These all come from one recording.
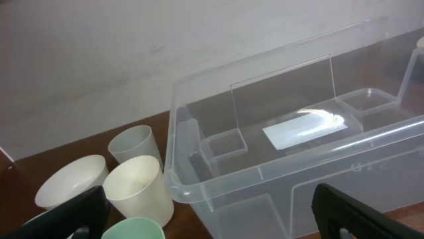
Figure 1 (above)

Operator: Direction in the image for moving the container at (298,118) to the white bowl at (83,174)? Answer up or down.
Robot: down
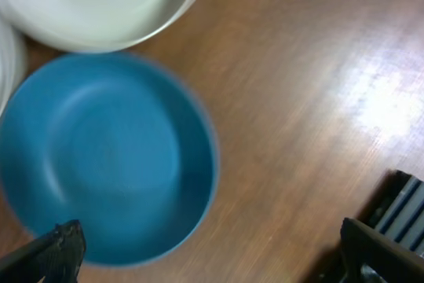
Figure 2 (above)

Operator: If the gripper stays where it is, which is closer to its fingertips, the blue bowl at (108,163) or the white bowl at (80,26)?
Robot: blue bowl
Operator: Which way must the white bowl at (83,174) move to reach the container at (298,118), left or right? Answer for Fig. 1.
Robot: right
